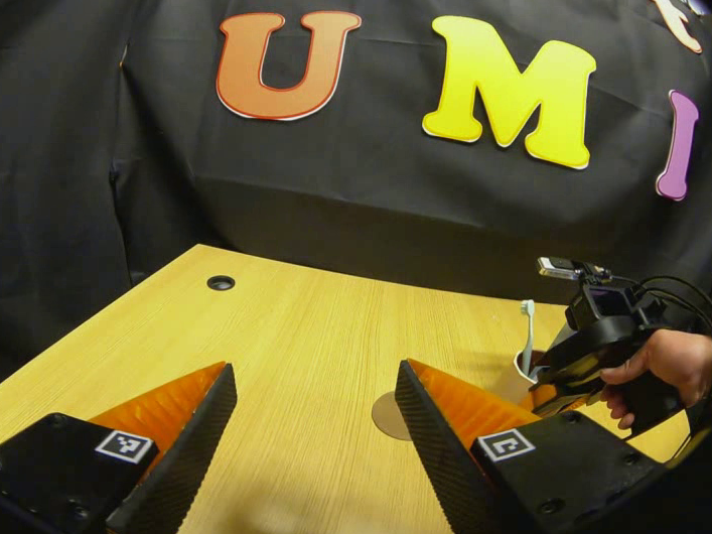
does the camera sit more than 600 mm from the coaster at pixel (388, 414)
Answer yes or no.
no
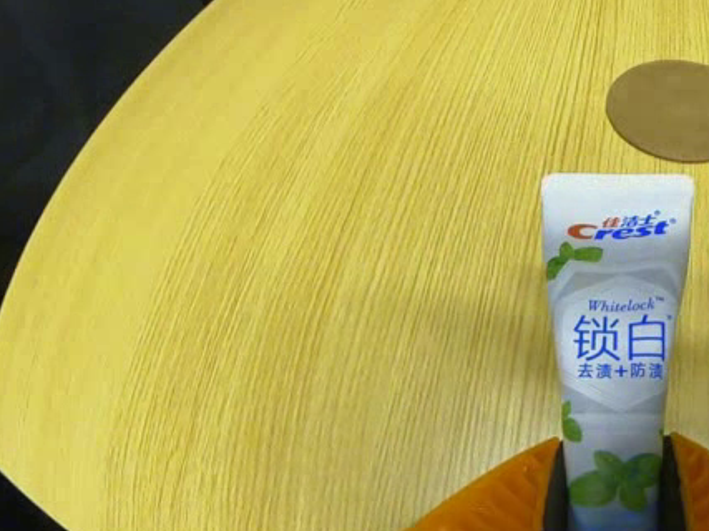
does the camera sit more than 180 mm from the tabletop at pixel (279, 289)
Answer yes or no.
yes
